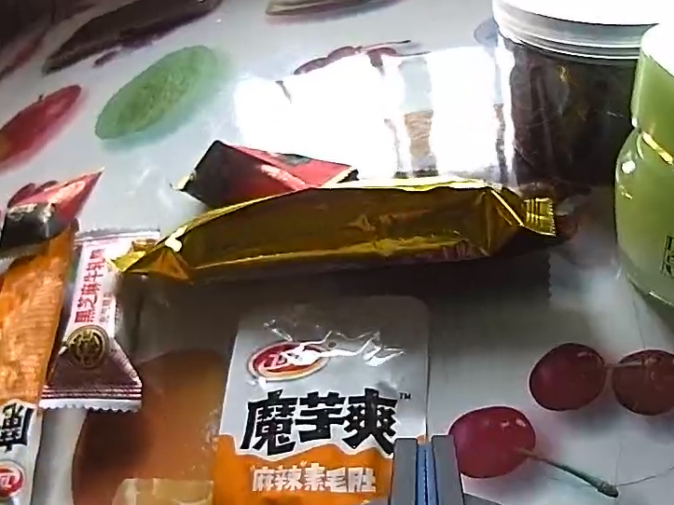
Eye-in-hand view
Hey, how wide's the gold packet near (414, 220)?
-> 0.9 inches
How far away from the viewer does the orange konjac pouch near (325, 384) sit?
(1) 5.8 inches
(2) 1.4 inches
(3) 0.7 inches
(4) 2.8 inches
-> 1
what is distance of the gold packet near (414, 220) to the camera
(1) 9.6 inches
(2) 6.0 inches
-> 2
